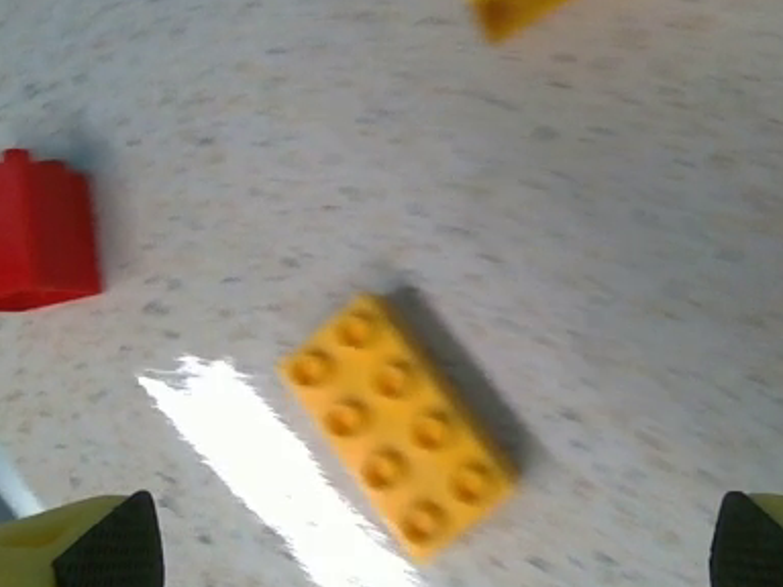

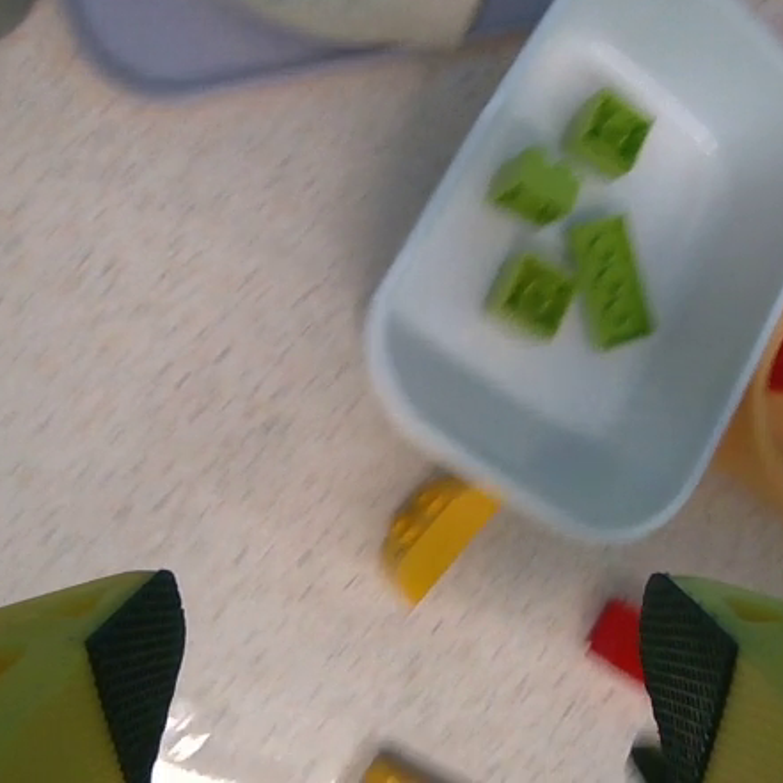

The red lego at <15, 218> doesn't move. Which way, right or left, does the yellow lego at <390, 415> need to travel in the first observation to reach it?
Left.
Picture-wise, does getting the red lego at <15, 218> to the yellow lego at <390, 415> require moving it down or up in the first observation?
Down.
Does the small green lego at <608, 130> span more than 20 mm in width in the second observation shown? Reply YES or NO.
YES.
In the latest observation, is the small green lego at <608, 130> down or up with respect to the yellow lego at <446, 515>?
Up.
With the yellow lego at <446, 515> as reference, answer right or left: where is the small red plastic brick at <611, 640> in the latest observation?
Right.
